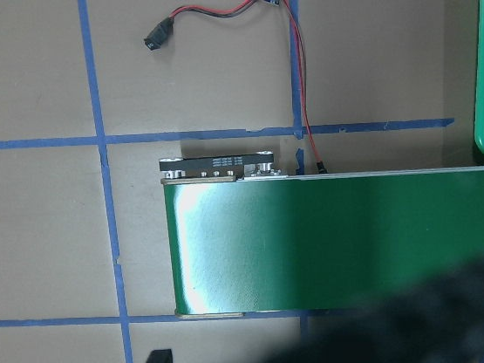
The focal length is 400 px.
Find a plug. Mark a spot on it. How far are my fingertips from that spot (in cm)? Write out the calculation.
Where the fingertips would meet: pixel (292, 356), depth: about 16.0 cm
Plug: pixel (159, 35), depth: about 44.8 cm
Forward = object depth - fingertip depth = 44.8 - 16.0 = 28.8 cm
Right of the fingertips: about -12.6 cm
Down from the fingertips: about -25.2 cm
Straight-line distance = sqrt(forward^2 + right^2 + down^2) = sqrt(28.8^2 + (-12.6)^2 + (-25.2)^2) = 40.3 cm
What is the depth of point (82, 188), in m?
0.504
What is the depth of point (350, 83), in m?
0.473
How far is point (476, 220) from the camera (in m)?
0.430
